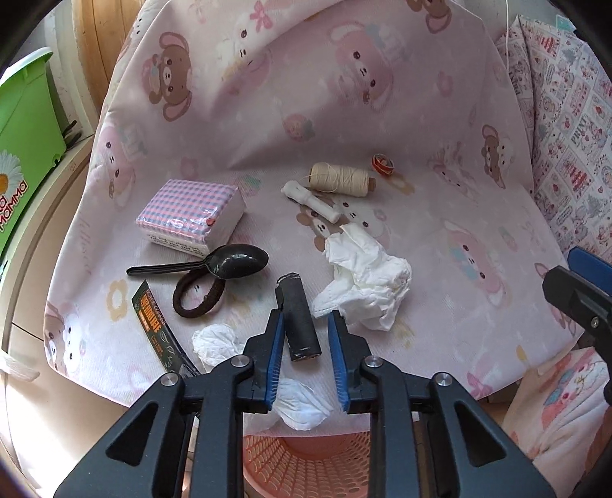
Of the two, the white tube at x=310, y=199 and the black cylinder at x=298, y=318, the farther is the white tube.
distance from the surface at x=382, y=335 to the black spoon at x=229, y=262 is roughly 10 centimetres
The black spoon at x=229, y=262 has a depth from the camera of 14 centimetres.
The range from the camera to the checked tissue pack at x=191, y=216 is 14 centimetres.
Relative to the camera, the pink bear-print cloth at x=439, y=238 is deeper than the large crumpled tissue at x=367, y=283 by 4 centimetres.
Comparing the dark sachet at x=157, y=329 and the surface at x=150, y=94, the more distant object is the surface at x=150, y=94.
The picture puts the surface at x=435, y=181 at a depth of 21 centimetres.
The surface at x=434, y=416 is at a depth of 5 centimetres.
